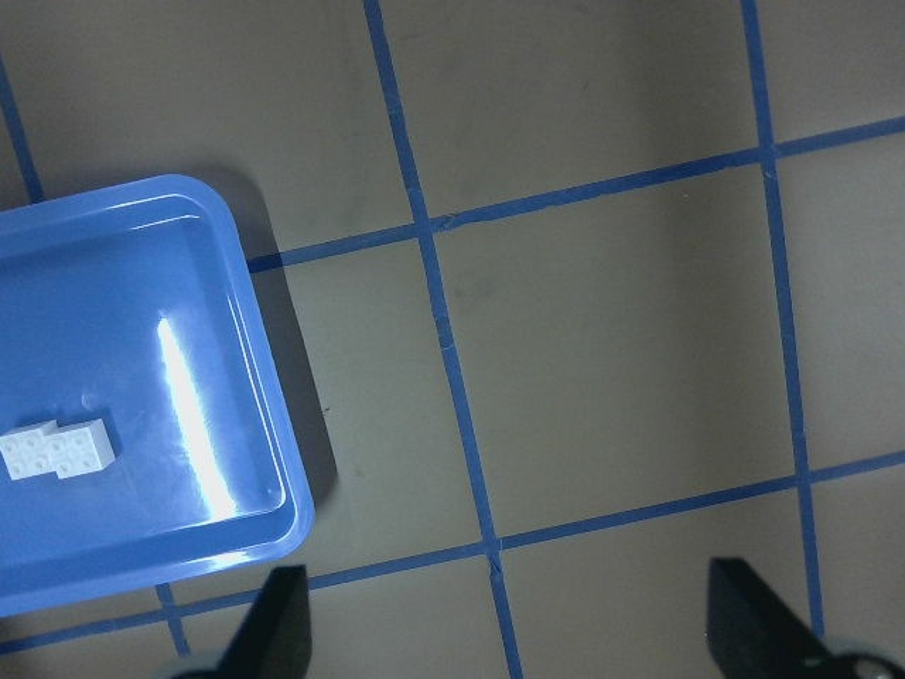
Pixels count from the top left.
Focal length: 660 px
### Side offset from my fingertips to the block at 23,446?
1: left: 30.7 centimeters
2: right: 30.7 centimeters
1

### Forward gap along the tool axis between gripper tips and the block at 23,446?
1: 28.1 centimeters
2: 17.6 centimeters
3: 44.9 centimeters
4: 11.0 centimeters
1

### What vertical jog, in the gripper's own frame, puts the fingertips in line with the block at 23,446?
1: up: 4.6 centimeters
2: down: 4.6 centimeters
2

